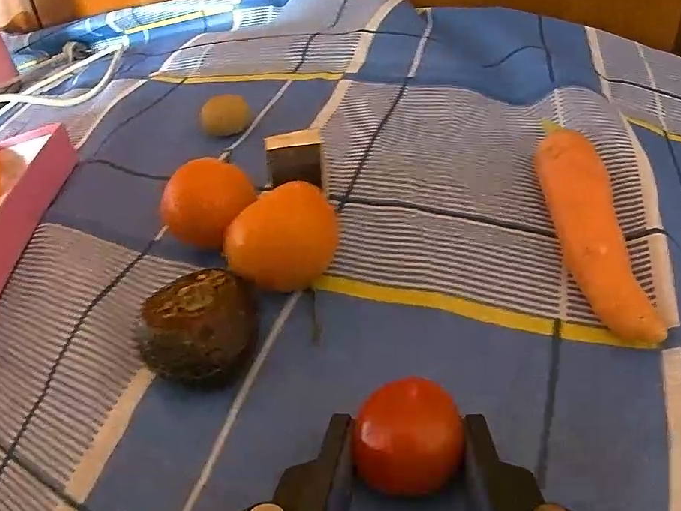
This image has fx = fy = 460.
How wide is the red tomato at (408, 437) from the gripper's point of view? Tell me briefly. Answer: Close to 1.1 inches.
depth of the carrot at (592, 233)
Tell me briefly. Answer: Around 6.2 inches.
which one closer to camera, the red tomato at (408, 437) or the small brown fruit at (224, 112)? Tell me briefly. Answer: The red tomato is the nearer one.
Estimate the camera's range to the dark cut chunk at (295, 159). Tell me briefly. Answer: Close to 6.9 inches.
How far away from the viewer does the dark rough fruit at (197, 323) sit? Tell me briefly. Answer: 5.2 inches, roughly.
